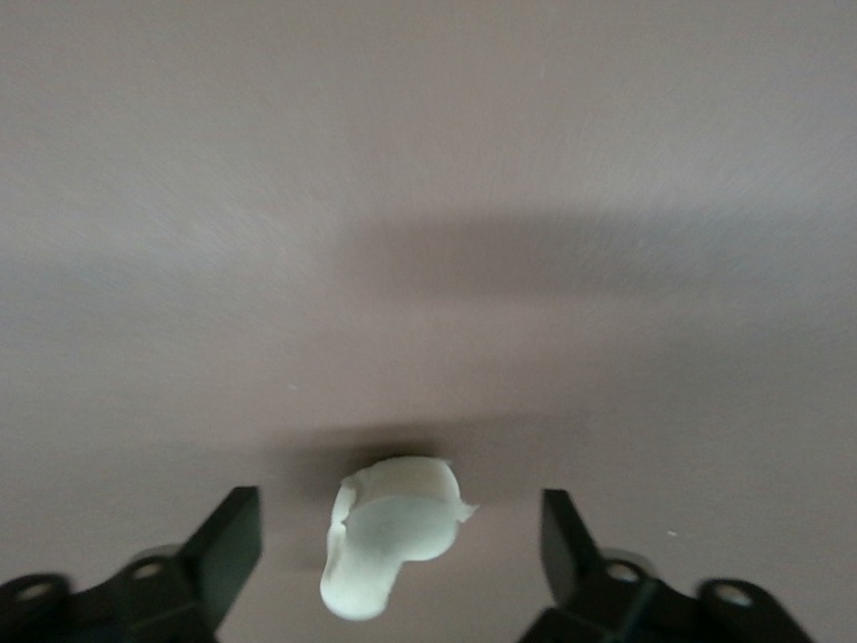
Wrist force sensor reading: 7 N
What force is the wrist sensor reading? The wrist force sensor reads 7 N.
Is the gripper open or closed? The gripper is open.
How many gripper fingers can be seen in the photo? Two gripper fingers
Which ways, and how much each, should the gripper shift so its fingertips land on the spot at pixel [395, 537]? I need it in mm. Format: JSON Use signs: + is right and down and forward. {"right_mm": -2, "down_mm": 6, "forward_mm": 2}
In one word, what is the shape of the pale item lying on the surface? Irregular
